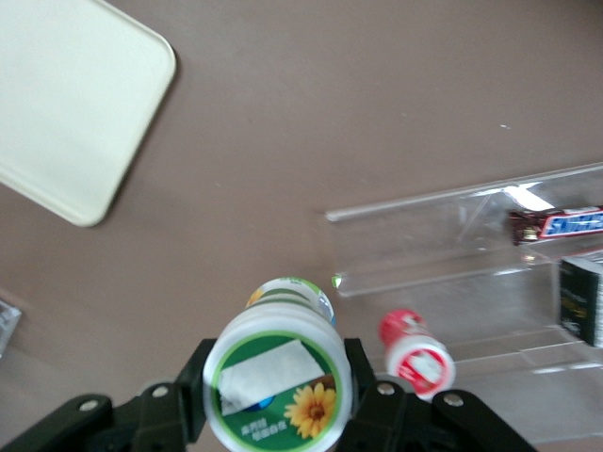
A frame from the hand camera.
Q1. I need to know which is nearer the camera, the lid at (278, 380) or the spot at (32, 224).
A1. the lid at (278, 380)

Q2. Which is farther from the spot the photo was taken from, the spot at (454, 73) or the spot at (272, 291)?
A2. the spot at (454, 73)

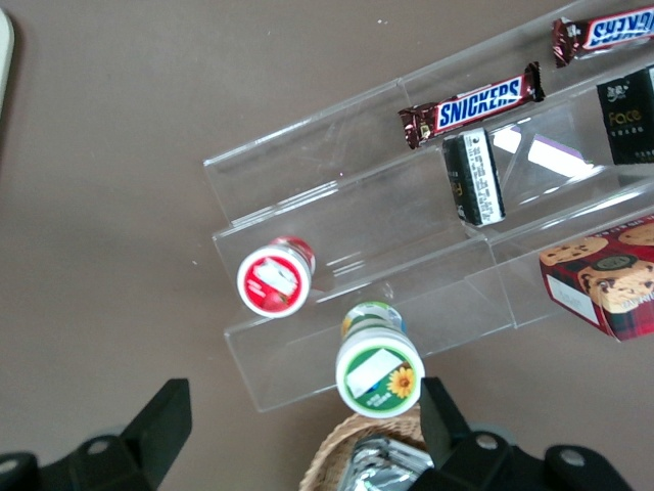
Q3. I need to know which is nearer the camera, the green gum at (379, 365) or the spot at (177, 441).
A3. the spot at (177, 441)

Q4. Which is farther from the spot the photo was taken from, the spot at (158, 43) or the spot at (102, 396)?
A4. the spot at (102, 396)

